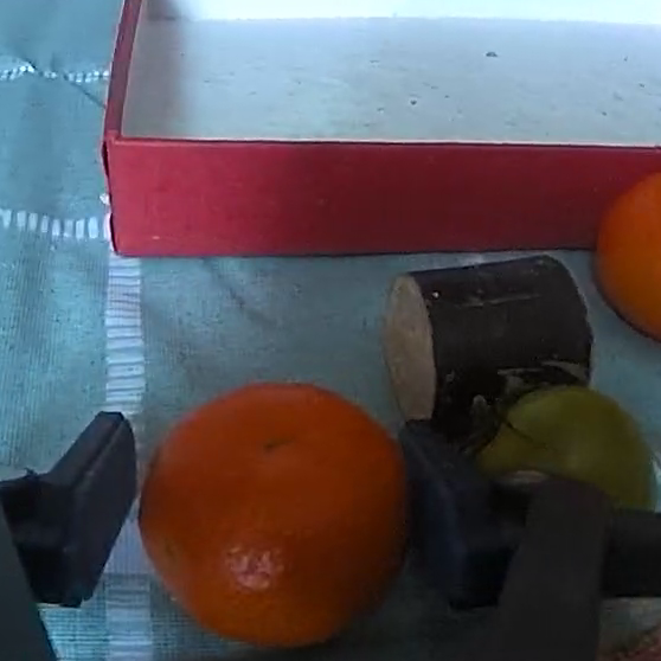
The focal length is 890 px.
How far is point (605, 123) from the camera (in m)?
0.301
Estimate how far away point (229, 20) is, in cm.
37.1
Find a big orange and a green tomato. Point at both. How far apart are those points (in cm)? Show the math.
Big orange: at (270, 519), depth ~ 11.9 cm
Green tomato: at (573, 434), depth ~ 13.1 cm
Offset across the image ~ 4.8 cm
Depth offset = 13.1 - 11.9 = 1.2 cm
Distance = sqrt(offset across the image**2 + depth offset**2) = sqrt(4.8**2 + 1.2**2) = 4.9 cm
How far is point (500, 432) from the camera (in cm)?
13.9
